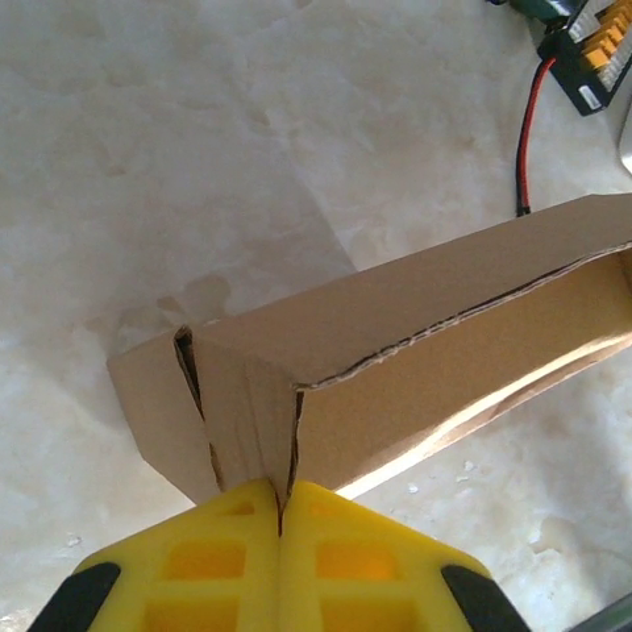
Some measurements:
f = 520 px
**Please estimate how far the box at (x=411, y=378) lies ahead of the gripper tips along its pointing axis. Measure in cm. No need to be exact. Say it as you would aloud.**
Five centimetres.

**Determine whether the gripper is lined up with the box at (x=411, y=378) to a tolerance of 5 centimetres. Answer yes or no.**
Yes.

